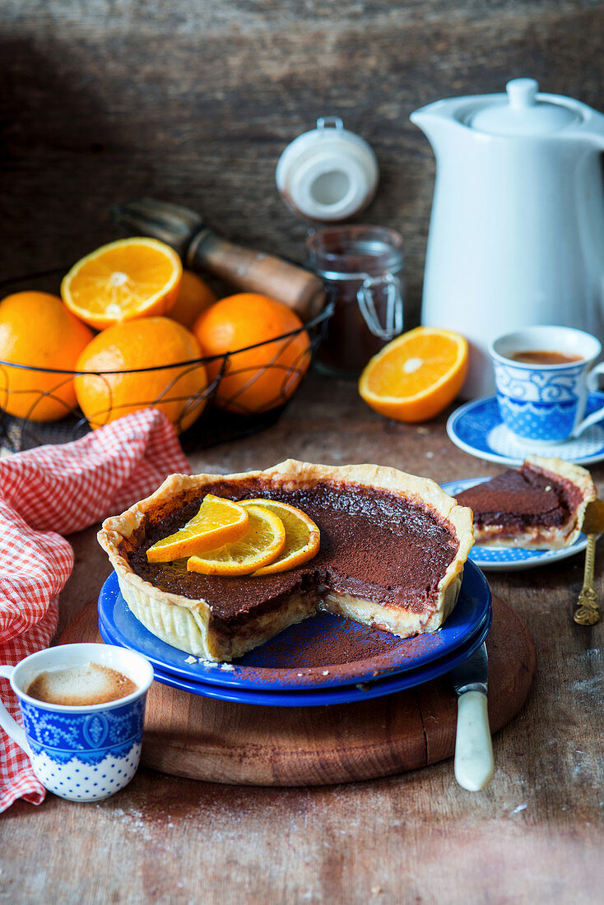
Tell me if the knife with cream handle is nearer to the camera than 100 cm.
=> Yes.
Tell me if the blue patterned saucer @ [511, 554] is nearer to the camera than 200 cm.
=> Yes.
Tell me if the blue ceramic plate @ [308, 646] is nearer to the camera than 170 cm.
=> Yes.
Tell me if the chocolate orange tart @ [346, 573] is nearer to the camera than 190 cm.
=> Yes.
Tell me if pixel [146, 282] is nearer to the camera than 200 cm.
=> Yes.
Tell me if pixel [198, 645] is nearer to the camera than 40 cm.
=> No.
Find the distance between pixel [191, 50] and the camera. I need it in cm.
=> 132.3 cm.
